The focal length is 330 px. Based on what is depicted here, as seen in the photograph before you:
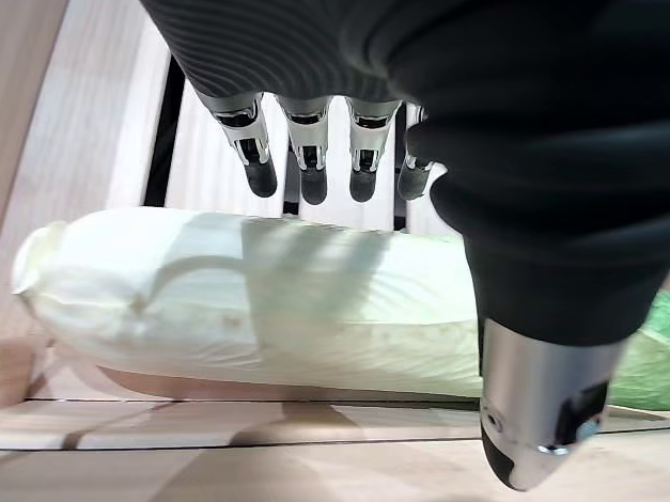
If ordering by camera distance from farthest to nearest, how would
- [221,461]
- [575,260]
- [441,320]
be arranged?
[441,320]
[221,461]
[575,260]

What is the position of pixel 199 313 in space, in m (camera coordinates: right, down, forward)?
(-0.050, 0.023, 0.123)

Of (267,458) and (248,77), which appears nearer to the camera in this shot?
(248,77)

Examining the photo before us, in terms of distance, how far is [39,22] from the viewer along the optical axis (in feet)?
0.492

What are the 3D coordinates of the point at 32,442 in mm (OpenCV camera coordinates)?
(-94, 59, 102)

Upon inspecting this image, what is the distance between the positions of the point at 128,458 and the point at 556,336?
0.121m

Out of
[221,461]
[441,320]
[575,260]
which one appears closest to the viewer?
[575,260]

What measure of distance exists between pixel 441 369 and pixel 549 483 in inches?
1.99

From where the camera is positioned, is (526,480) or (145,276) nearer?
(526,480)

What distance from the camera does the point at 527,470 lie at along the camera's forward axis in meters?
0.078

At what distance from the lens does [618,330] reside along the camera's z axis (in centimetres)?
6.1

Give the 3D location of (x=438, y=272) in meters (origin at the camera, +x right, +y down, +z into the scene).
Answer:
(0.044, 0.009, 0.139)

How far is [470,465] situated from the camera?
0.374 ft

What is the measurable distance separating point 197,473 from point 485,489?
0.089 meters

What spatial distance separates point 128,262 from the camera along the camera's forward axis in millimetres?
125

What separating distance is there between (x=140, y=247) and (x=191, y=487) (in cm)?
8.4

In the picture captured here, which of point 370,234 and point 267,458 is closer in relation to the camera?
point 267,458

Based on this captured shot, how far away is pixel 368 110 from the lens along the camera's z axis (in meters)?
0.127

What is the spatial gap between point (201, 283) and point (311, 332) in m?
0.045

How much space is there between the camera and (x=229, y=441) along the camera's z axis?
0.113 metres

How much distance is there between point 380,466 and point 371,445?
1.1cm

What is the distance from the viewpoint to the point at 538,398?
7.0cm

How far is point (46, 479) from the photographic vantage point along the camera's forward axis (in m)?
0.087
